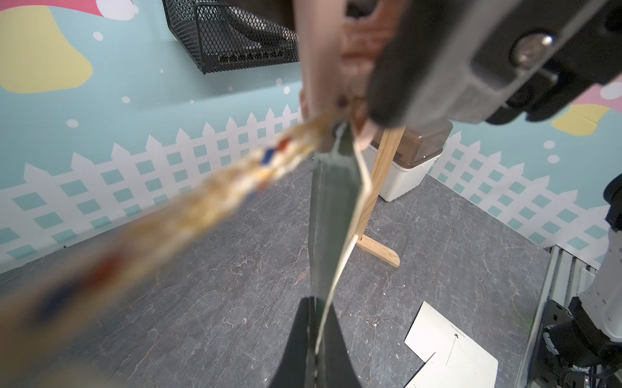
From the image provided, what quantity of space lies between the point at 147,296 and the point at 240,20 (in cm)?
46.1

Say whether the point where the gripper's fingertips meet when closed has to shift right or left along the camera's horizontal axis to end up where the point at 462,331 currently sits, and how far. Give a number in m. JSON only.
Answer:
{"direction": "right", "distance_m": 0.286}

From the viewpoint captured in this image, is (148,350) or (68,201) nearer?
(148,350)

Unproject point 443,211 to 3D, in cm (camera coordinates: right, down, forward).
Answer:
(38.8, 6.6, 65.2)

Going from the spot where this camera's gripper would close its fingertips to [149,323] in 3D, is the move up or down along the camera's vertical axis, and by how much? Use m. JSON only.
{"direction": "down", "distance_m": 0.164}

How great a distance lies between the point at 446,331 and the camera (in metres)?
0.41

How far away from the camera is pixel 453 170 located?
758 mm

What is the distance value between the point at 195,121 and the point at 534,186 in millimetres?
914

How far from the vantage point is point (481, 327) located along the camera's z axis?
16.99 inches

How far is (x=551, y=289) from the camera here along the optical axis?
51.5 centimetres

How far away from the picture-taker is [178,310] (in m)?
0.39

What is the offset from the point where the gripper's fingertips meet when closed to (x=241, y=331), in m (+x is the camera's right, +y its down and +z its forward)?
(-0.125, 0.182, 0.280)

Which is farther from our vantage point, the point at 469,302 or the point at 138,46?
the point at 469,302

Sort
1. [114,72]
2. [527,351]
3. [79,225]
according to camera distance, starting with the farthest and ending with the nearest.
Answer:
[79,225] > [527,351] > [114,72]

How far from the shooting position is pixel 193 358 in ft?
1.12

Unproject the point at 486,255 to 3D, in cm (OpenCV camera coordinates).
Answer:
(44.2, 16.2, 55.7)

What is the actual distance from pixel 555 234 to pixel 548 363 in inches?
14.74

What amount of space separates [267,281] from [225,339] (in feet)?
0.37

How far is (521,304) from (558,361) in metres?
0.10

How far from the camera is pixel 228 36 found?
31.0cm

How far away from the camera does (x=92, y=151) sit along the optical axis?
0.41 metres

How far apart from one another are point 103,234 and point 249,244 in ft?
1.01

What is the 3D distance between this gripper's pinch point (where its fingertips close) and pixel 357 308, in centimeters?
38.3

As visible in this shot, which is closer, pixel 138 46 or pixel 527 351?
pixel 138 46

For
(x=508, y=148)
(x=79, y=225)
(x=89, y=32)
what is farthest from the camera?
(x=508, y=148)

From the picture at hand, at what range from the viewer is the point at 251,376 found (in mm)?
336

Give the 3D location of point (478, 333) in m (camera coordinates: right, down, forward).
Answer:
(0.319, 0.266, 0.423)
